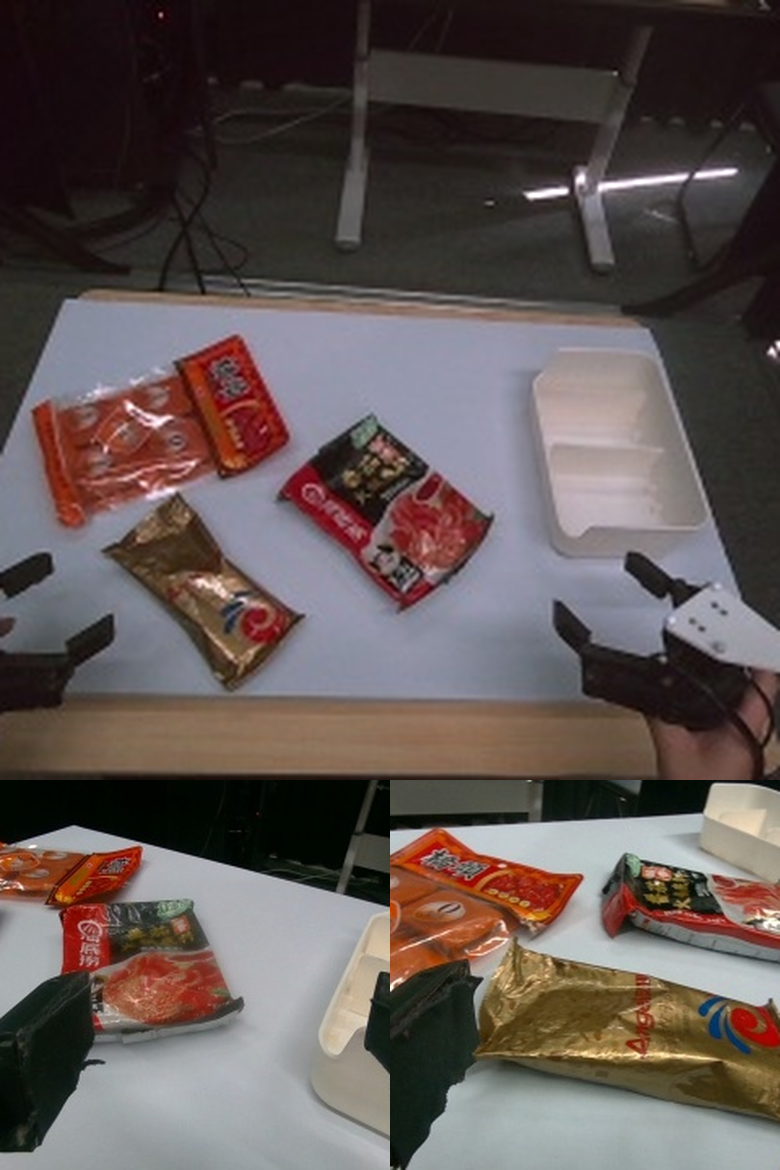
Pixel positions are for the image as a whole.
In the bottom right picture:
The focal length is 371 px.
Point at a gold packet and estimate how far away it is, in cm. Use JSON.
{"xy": [649, 1036], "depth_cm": 19.9}
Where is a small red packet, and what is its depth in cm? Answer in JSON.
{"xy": [496, 876], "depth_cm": 35.9}
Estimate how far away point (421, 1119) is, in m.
0.068
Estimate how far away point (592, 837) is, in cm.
53.9
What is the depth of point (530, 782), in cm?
179.3
